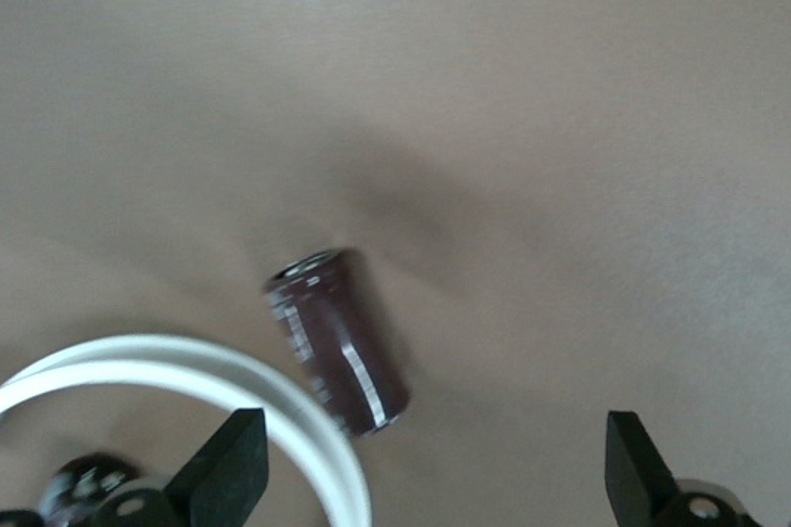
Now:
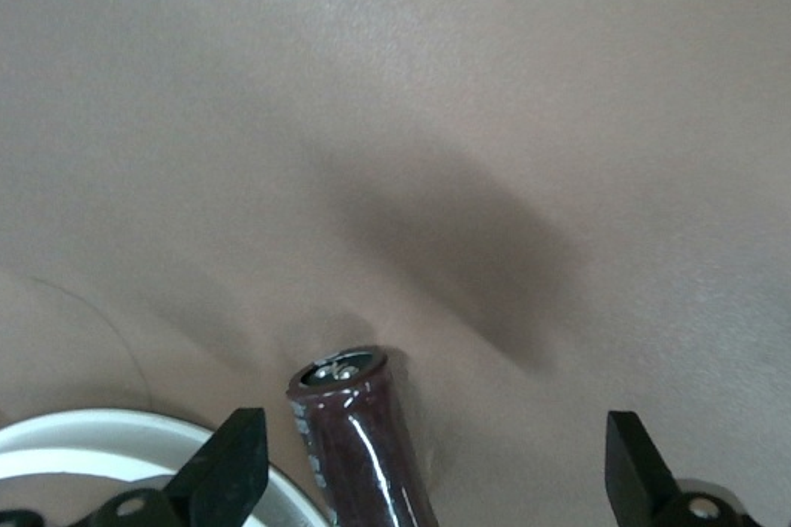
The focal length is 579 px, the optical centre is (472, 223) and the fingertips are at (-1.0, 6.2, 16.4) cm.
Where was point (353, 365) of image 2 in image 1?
[318, 260]
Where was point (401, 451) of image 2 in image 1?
[368, 328]
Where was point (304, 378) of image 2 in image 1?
[278, 277]
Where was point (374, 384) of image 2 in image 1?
[336, 271]
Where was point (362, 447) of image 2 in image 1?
[334, 324]
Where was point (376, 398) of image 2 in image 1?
[339, 285]
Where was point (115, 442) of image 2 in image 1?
[131, 355]
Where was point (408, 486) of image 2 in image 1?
[377, 359]
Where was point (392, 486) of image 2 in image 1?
[364, 354]
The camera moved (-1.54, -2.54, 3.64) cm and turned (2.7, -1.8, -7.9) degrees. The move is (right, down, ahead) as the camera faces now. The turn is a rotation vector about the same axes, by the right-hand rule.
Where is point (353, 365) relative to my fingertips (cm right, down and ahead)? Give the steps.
Match in image 1: (318, 260)
Lens distortion: small
Corrected for the turn = (318, 260) rotated by (-2.7, 1.8, 7.9) degrees = (331, 267)
Disparity in y = 267 − 365 = -98 px
Pixels from centre = 267 − 223 = 44 px
Depth = (focal length × move down − pixels from centre × move ahead) / disparity = (579 × (-2.54) − 44 × 3.64) / (-98) = (-1470.66 − 160.16) / (-98) = -1630.82 / (-98) = 16.6 cm
Right of the camera = (x − centre x) × depth / focal length = (353 − 472) × 16.6 / 579 = -3.4 cm
Down from the camera = (y − centre y) × depth / focal length = (365 − 223) × 16.6 / 579 = 4.1 cm
Offset = (right, down, depth) − fingertips = (-3.4, 4.1, 16.6) − (-1.0, 6.2, 16.4) = (-2.4, -2.1, 0.2) cm
Would closing now pinch that exact spot? no
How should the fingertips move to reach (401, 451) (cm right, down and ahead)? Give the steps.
Match in image 1: (368, 328)
Lens distortion: small
Corrected for the turn = (368, 328) rotated by (-2.7, 1.8, 7.9) degrees = (370, 342)
Disparity in y = 342 − 451 = -109 px
Pixels from centre = 342 − 223 = 119 px
Depth = (focal length × move down − pixels from centre × move ahead) / disparity = (579 × (-2.54) − 119 × 3.64) / (-109) = (-1470.66 − 433.16) / (-109) = -1903.82 / (-109) = 17.5 cm
Right of the camera = (x − centre x) × depth / focal length = (401 − 472) × 17.5 / 579 = -2.1 cm
Down from the camera = (y − centre y) × depth / focal length = (451 − 223) × 17.5 / 579 = 6.9 cm
Offset = (right, down, depth) − fingertips = (-2.1, 6.9, 17.5) − (-1.0, 6.2, 16.4) = (-1.1, 0.7, 1.1) cm
Would closing now pinch that exact spot? maybe
